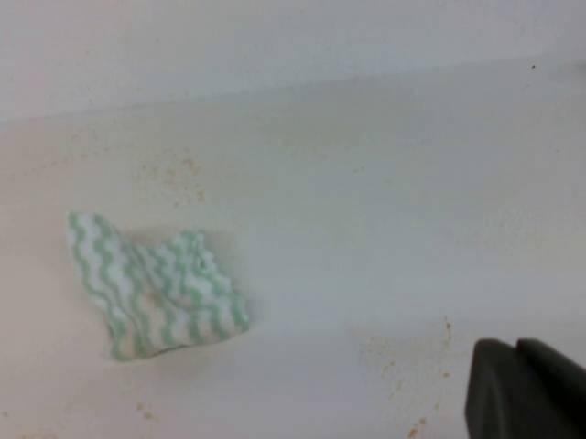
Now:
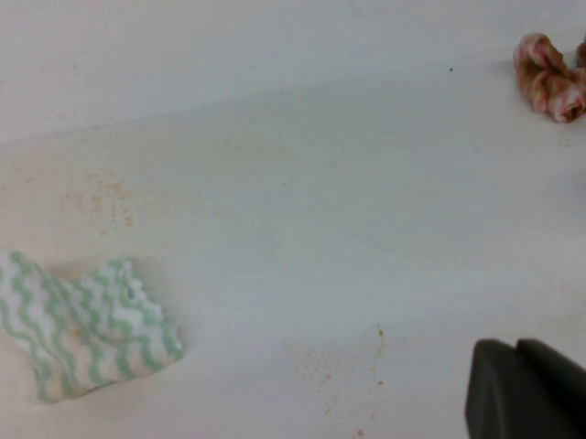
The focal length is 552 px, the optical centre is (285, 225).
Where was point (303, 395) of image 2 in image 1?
[366, 378]
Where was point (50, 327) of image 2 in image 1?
[128, 289]
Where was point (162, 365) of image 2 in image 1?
[230, 334]
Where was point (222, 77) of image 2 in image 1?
[297, 61]
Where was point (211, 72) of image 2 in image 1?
[287, 55]
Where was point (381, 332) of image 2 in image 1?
[448, 325]
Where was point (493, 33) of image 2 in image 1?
[581, 32]
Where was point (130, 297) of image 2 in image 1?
[202, 267]
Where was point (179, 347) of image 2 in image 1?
[246, 320]
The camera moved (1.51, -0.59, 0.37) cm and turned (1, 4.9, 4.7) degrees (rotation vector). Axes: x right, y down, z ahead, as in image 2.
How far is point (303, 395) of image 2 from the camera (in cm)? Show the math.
Same point in image 1: (366, 378)
Lens distortion: small
With the camera's turn undone = (366, 378) rotated by (-1, -4.9, -4.7) degrees = (331, 382)
Disparity in x = 331 - 303 = 28 px
Pixels from centre = 331 - 285 = 46 px
Depth = (focal length × move right - pixels from centre × move ahead) / disparity = (552 × 1.51 - 46 × 0.37) / 28 = (833.52 - 17.02) / 28 = 816.5 / 28 = 29.2 cm
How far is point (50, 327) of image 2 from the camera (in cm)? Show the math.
Same point in image 1: (128, 289)
Lens distortion: small
With the camera's turn undone = (128, 289) rotated by (-1, -4.9, -4.7) degrees = (82, 316)
Disparity in x = 82 - 50 = 32 px
Pixels from centre = 82 - 285 = -203 px
Depth = (focal length × move right - pixels from centre × move ahead) / disparity = (552 × 1.51 - (-203) × 0.37) / 32 = (833.52 - (-75.11)) / 32 = 908.63 / 32 = 28.4 cm
